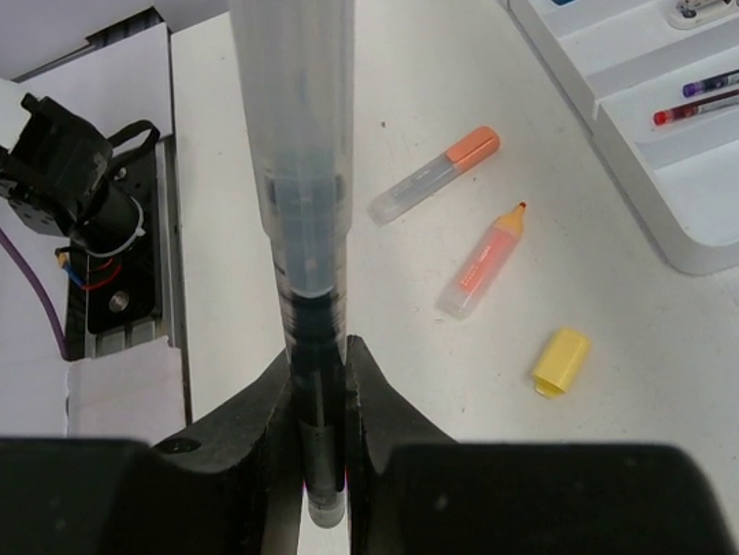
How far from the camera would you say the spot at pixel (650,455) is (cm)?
3.5 cm
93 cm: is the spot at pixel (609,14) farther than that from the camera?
no
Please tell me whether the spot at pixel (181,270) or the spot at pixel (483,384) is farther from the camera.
the spot at pixel (181,270)
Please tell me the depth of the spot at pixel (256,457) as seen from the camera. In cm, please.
6.8 cm
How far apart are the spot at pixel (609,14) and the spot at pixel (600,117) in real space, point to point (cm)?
13.3 cm
